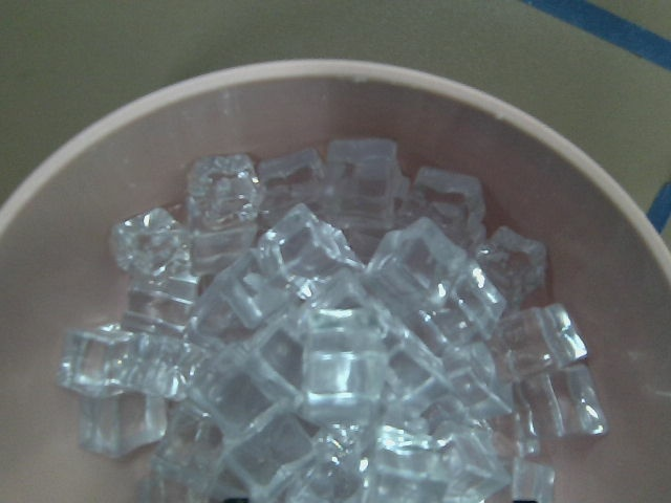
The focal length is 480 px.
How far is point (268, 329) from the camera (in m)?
0.157
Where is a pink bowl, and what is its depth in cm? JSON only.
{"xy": [117, 170], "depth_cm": 12.8}
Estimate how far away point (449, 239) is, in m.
0.158
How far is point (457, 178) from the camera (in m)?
0.157
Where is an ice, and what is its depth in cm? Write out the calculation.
Pixel: (120, 423)
Endpoints: (80, 425), (165, 425)
Size in pixels = 165 - 80 = 85 px
Real size: about 2.8 cm
Distance = focal length * real size / size in pixels = 480 * 2.8 / 85 = 15.8 cm
